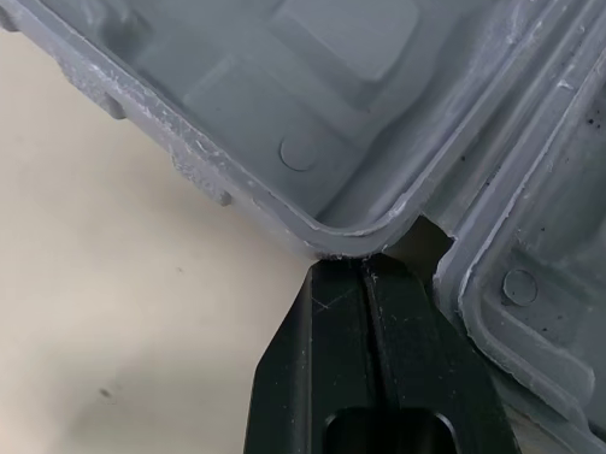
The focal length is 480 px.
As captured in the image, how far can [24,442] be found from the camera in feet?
0.310

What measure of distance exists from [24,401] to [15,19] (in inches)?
2.93

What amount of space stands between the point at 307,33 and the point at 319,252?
6.4cm

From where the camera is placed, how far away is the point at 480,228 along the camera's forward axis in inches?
3.19

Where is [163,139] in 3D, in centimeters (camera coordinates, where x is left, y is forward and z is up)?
(2.4, 8.0, 1.5)

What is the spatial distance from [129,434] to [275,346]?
51 mm

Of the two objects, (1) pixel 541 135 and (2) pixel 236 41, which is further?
(2) pixel 236 41

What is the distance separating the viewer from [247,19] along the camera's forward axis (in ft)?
0.374

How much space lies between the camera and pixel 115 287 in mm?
105

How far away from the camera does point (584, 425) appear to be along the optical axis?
3.00 inches

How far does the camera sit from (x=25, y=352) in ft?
0.326

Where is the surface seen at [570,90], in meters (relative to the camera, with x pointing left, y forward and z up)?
(-0.055, 0.096, 0.028)

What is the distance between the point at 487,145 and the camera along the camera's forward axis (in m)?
0.089

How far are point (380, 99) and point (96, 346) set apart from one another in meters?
0.085

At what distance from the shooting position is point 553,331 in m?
0.099

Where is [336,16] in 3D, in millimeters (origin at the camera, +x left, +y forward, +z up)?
(-8, 118, 53)

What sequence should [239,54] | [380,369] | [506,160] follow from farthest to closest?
1. [239,54]
2. [506,160]
3. [380,369]

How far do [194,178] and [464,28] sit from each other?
0.082m

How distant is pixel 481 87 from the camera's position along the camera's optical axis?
3.82 inches

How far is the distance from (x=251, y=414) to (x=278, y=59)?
0.271 ft

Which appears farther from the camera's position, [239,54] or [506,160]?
[239,54]

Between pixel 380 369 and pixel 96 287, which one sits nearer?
pixel 380 369

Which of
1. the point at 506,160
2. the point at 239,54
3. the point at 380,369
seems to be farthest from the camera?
the point at 239,54
